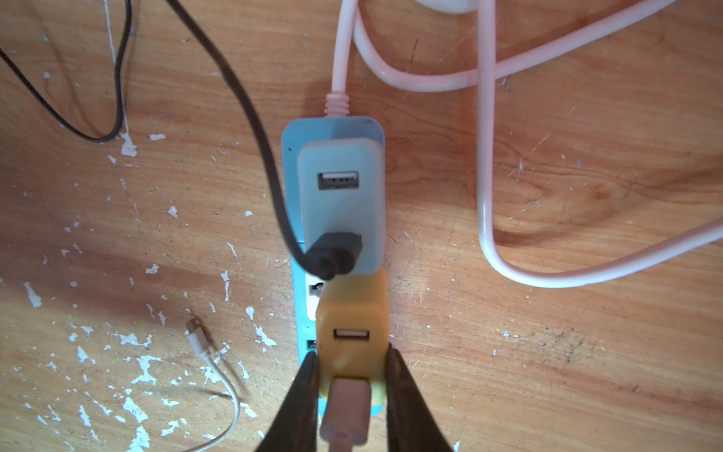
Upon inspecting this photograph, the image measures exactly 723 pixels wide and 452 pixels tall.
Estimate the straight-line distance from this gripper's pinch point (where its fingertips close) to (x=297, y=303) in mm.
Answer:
54

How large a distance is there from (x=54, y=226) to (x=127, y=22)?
0.138 metres

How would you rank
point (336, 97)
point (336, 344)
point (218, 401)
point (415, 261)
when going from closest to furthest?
point (336, 344), point (336, 97), point (415, 261), point (218, 401)

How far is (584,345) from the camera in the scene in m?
0.165

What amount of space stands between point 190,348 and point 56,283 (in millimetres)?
105

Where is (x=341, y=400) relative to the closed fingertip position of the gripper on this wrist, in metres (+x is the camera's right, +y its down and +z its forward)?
(-0.005, 0.003, -0.015)

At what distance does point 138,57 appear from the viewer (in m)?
0.144

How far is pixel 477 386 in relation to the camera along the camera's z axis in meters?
0.178

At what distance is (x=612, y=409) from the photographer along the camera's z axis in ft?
0.573

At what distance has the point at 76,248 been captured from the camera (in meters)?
0.176

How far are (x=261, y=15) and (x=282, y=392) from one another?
0.755ft

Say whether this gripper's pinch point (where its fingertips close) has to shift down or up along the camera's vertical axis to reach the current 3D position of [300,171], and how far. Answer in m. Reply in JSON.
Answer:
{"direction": "up", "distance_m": 0.065}

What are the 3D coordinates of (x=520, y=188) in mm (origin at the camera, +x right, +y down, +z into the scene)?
(96, -17, 146)

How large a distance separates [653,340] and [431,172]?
17.6cm

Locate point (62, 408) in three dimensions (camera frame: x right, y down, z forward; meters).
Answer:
(-0.243, 0.147, 0.211)

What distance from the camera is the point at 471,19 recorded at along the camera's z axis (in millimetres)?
130

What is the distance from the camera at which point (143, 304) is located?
0.598ft

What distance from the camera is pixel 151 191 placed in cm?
16.2

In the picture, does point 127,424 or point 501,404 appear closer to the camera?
point 501,404

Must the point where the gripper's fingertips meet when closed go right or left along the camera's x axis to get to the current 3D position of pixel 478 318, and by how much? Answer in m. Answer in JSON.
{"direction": "right", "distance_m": 0.082}

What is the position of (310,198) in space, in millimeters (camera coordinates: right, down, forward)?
(-14, -7, 82)

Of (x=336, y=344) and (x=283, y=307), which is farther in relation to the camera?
(x=283, y=307)

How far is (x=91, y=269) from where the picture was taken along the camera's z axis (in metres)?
0.179

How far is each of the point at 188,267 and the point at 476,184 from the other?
19.2 centimetres

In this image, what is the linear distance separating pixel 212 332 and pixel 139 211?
0.091m

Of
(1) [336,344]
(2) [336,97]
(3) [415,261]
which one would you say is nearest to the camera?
(1) [336,344]

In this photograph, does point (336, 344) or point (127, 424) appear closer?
point (336, 344)
